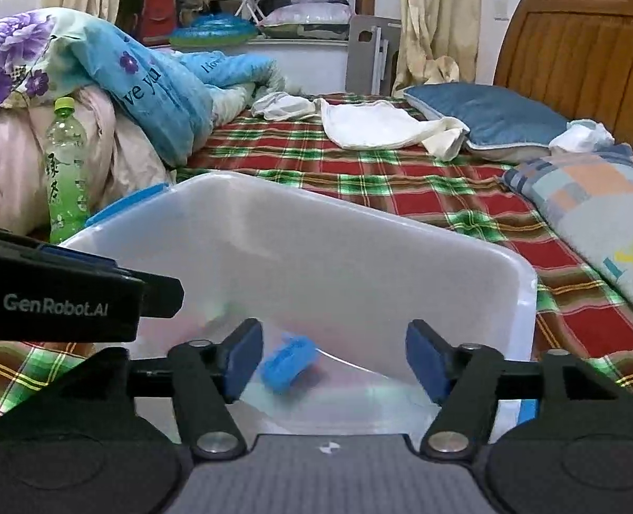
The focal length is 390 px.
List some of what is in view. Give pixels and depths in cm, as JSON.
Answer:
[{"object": "bin", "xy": [446, 244], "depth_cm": 24.3}, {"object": "blue brick", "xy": [288, 363], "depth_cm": 30.1}]

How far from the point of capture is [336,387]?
30.5 cm

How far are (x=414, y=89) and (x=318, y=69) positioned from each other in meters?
0.877

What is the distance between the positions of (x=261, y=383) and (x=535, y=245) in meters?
0.424

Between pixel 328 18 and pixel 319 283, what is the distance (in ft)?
6.692

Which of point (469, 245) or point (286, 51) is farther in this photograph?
point (286, 51)

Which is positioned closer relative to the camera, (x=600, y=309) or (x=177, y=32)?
(x=600, y=309)

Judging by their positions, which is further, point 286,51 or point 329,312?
point 286,51

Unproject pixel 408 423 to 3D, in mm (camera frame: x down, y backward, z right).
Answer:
(126, -271, 67)

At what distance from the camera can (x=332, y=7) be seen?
1.926 meters

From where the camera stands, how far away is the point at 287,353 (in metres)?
0.307

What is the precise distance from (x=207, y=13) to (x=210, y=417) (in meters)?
2.622

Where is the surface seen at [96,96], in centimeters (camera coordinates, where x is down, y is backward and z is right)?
(-23.0, -48.1, -32.8)

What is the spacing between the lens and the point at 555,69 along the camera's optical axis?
0.977 m

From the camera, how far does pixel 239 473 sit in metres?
0.051

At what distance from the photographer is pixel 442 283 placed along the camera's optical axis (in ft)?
0.830

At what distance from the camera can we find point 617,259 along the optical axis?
41.3 cm

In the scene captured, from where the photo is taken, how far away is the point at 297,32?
1.892m
